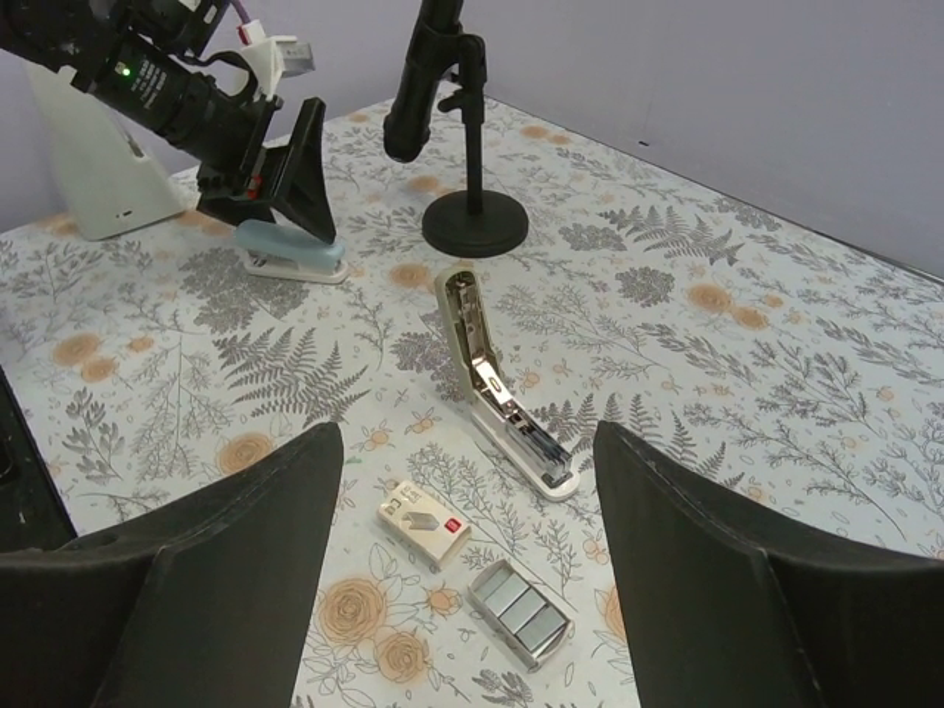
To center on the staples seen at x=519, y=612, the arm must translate right.
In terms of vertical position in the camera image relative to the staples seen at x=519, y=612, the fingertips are further up.
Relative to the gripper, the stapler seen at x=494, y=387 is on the right.
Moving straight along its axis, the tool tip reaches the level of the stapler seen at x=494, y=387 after 17.2 centimetres.
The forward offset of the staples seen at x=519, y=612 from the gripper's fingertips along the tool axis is 2.1 centimetres.
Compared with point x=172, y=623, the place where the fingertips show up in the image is higher.
